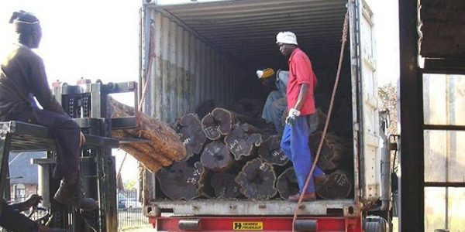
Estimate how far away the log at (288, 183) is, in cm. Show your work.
Edge pixels: (283, 170), (291, 195)
Actual span ~ 30.2 cm
Span in pixels = sqrt((291 - 283)**2 + (195 - 170)**2) = 26 px
Focal length ~ 620 px
Distance = focal length * actual span / span in pixels = 620 * 30.2 / 26 = 720.2 cm
